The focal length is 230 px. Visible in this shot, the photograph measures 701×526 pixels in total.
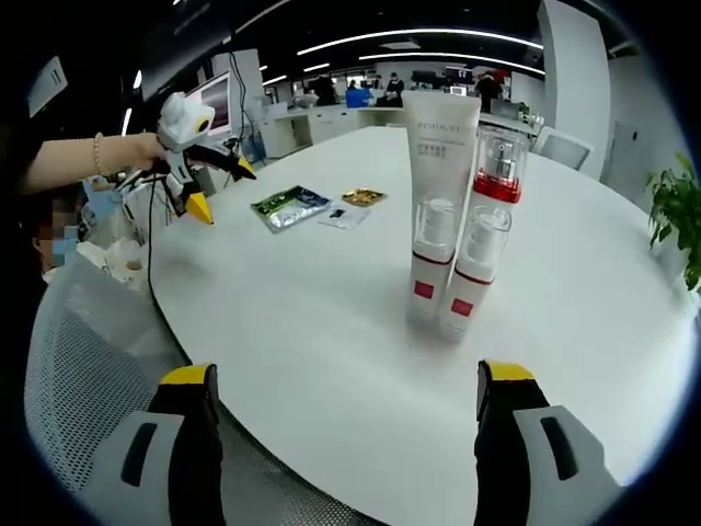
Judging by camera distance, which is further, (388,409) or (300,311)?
(300,311)

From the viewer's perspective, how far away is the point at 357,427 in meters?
0.143

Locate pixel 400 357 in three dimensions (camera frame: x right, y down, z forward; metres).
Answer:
(0.046, 0.081, 0.185)

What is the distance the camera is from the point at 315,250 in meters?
0.311

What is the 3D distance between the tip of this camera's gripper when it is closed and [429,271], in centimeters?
7.4

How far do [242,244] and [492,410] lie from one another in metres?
0.372

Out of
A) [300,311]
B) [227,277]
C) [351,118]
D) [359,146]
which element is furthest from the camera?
[351,118]

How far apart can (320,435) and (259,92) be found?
4.950 m

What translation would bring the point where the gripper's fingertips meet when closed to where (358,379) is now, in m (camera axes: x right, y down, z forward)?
(-0.002, 0.040, 0.047)

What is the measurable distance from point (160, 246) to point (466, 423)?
2.003 feet

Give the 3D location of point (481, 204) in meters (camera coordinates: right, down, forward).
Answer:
(0.099, -0.044, 0.146)

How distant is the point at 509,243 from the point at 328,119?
2.857 metres

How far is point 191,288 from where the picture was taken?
11.17 inches

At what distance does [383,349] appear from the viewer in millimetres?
194

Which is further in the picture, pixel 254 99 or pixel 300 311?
pixel 254 99

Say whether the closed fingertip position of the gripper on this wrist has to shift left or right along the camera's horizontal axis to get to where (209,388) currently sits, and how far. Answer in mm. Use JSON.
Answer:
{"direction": "left", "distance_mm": 70}

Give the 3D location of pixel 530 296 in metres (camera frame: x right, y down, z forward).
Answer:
(0.212, 0.037, 0.204)

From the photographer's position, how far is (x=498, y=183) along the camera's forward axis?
0.429 ft

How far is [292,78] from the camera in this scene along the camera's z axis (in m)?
4.179

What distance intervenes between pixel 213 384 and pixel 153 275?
384 millimetres

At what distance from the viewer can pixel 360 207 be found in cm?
38.5

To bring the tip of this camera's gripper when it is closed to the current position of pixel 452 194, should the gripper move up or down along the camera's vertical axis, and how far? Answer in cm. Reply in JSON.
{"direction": "up", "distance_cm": 11.1}

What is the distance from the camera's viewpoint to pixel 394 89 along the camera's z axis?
417.3cm

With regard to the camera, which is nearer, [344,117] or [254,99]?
[344,117]

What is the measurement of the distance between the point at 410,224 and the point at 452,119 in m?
0.207

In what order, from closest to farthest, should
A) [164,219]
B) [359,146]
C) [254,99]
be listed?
[359,146], [164,219], [254,99]

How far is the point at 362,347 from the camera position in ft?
0.648
